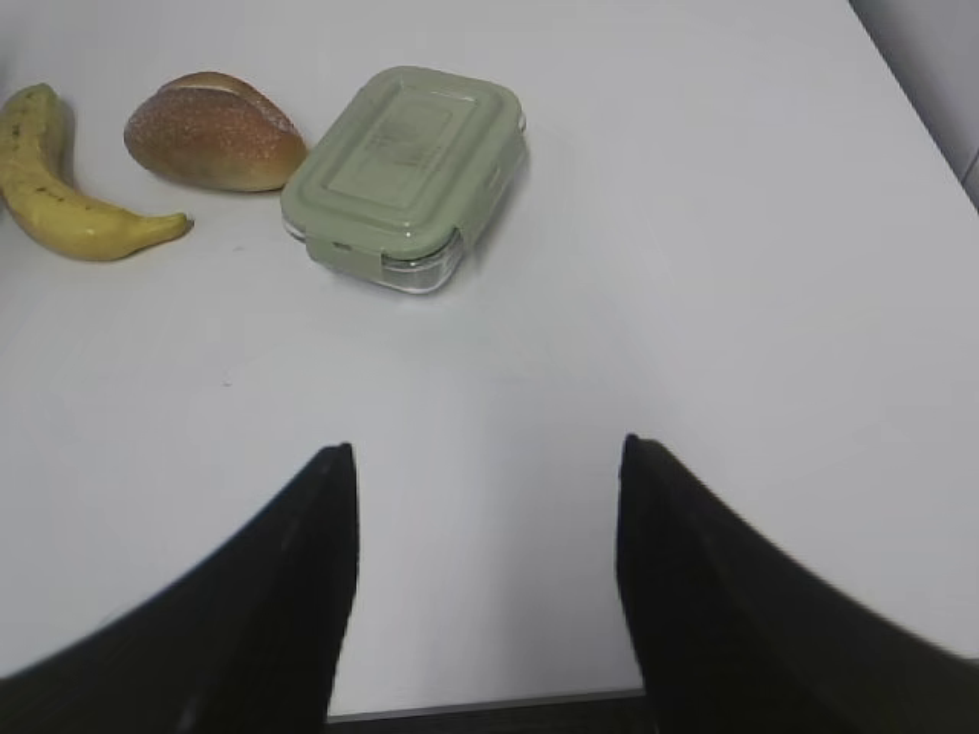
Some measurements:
Left or right: which way must the jaws travel to line up with the lunch box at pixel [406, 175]? Return JSON.
=> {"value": "left"}
Along the gripper's forward direction, how far do the fingertips have left to the lunch box (cm)? Return JSON.
=> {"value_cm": 31.0}
